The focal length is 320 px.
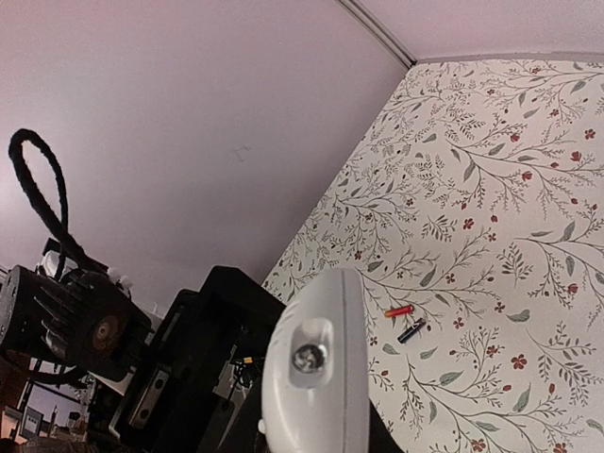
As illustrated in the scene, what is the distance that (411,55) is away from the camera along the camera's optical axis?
0.722 metres

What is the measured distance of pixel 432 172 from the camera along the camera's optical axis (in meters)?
0.498

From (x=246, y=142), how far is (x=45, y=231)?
1.755ft

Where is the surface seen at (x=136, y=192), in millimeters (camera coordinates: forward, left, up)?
(655, 375, 75)

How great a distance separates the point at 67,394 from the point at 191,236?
372.8cm

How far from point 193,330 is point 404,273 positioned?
0.356 meters

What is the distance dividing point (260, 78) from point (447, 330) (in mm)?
615

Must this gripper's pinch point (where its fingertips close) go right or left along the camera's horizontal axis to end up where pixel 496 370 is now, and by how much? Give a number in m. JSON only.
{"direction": "right", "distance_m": 0.203}

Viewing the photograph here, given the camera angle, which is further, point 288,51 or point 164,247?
point 164,247

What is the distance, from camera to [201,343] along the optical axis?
0.164 m

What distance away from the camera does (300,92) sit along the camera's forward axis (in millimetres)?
705

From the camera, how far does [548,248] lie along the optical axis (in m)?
0.287

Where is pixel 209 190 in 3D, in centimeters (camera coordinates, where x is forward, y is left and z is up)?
(71.2, 21.5, 8.0)

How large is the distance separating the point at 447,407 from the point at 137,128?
2.404ft

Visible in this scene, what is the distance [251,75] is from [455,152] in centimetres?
45.6

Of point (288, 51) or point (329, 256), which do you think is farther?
point (288, 51)

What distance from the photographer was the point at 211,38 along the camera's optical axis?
0.596 meters

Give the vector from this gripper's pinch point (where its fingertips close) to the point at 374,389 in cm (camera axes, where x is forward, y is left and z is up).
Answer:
(29.3, -9.3, -16.6)

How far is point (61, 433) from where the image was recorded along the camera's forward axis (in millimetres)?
2005

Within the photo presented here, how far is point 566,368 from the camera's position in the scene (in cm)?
21.4

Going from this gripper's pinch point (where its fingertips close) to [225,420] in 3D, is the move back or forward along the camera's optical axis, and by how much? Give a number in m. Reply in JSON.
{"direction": "forward", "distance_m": 0.082}

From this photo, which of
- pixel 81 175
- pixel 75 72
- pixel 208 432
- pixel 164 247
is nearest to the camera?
pixel 208 432

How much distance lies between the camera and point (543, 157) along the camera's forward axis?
1.102 feet

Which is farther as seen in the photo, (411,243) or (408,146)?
(408,146)

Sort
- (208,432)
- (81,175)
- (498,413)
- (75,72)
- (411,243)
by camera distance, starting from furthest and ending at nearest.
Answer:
(81,175), (75,72), (411,243), (498,413), (208,432)

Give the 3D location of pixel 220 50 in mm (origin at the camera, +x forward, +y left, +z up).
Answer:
(611, 180, 378)

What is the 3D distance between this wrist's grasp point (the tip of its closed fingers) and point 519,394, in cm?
28.5
